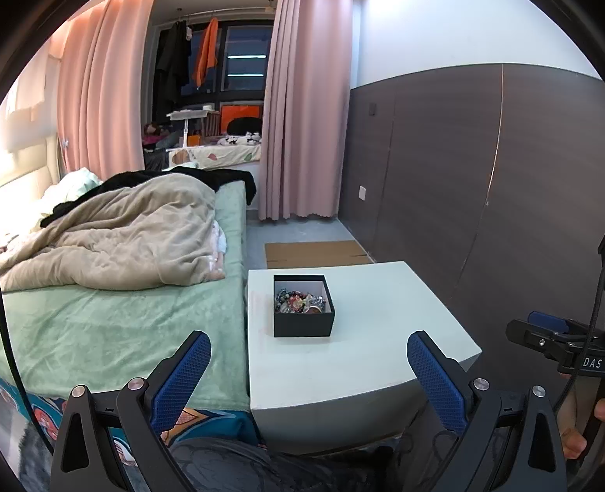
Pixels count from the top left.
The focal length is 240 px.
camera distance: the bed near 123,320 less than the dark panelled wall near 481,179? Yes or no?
yes
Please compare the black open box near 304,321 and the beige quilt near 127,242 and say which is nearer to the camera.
The black open box is the nearer one.
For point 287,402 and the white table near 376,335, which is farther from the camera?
My answer is the white table near 376,335.
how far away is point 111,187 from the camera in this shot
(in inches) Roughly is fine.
Maybe 28 in.
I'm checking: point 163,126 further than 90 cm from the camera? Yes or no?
yes
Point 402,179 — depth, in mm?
Close to 1188 mm.
